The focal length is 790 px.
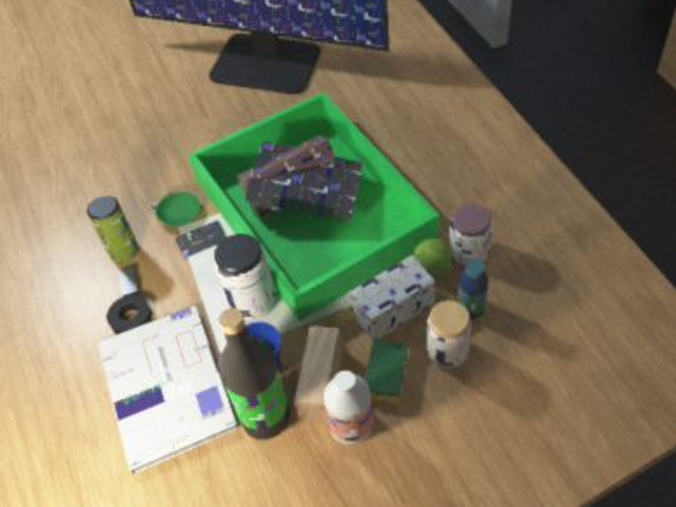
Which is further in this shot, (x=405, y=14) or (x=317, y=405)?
(x=405, y=14)

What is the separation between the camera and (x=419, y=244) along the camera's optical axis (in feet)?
4.630

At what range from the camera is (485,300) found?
53.07 inches

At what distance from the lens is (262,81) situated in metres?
1.763

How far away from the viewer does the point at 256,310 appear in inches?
54.78

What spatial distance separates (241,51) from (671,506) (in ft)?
5.115

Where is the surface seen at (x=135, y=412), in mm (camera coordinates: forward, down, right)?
(1320, 244, -310)

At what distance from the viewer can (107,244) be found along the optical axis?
1.469 m

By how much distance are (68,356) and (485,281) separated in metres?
0.702

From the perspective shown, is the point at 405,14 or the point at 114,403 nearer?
the point at 114,403

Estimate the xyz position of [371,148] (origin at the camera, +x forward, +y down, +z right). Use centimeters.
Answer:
(152.8, -20.2, 6.6)

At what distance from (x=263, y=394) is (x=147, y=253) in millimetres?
469

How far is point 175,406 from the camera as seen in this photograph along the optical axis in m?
1.318

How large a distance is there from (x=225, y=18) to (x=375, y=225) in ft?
1.943

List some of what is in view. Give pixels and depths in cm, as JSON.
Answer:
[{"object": "bottle", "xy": [349, 408], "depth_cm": 118.0}, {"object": "jar", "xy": [471, 232], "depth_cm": 136.0}, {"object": "sponge", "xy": [385, 370], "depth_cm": 130.0}]

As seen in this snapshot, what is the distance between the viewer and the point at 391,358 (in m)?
1.312

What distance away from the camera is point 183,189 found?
160.8cm
